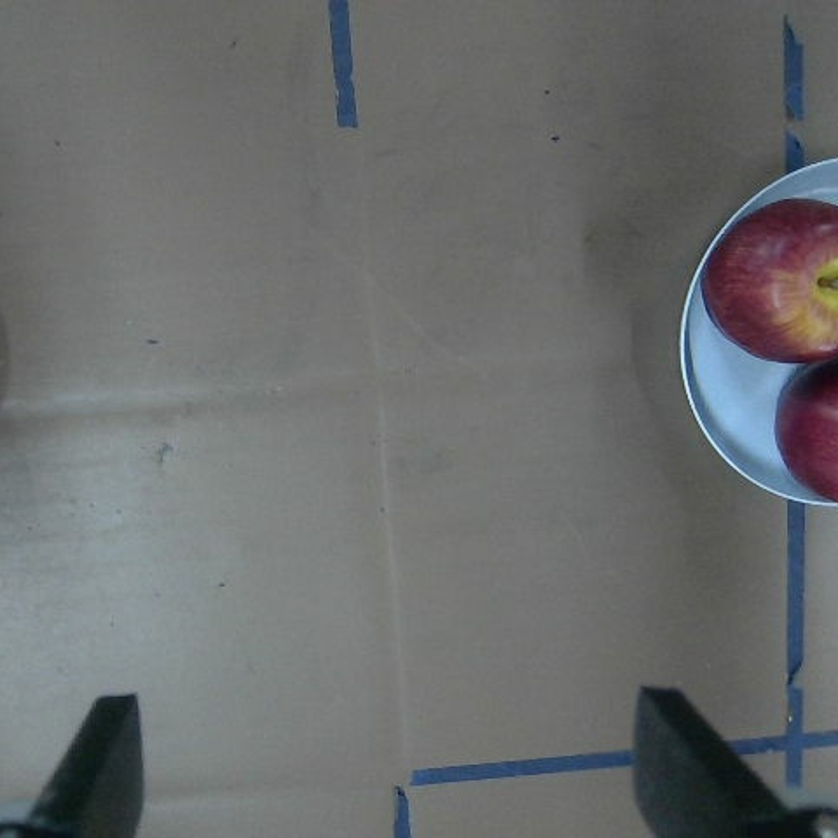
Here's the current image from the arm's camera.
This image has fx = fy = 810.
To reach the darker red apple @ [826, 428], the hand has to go right.
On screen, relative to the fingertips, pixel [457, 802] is lower.
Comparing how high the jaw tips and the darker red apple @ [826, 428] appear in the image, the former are lower.
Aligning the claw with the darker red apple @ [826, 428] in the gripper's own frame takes 23 cm right and 3 cm up.
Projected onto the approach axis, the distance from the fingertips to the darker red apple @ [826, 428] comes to 25 cm.
